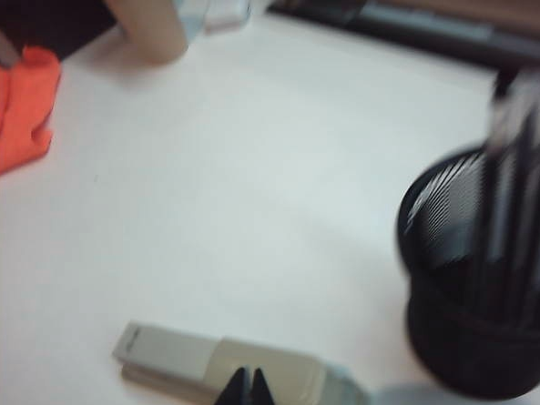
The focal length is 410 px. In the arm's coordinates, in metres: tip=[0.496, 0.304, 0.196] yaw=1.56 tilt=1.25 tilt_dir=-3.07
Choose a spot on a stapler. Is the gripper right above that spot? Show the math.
Stapler: pixel (175, 356)
Going straight down, the gripper lands: below the image
Error right in the image: about -0.088 m
Error up in the image: about 0.054 m
Image right, in the arm's axes = (cos(yaw), sin(yaw)) = (cos(1.56), sin(1.56)) = (0.011, 1.000)
Image up, in the arm's axes = (-sin(yaw), cos(yaw)) = (-1.000, 0.011)
Move = error right * image right + error up * image up = -0.088 * (0.011, 1.000) + 0.054 * (-1.000, 0.011) = (-0.055, -0.087) m
Goal = tip + move = (0.496, 0.304) + (-0.055, -0.087) = (0.441, 0.217) m
Distance to move = sqrt((-0.055)^2 + (-0.087)^2) = 0.103 m
Lined up (within 0.02 m)? 0.103 >= 0.02, so no
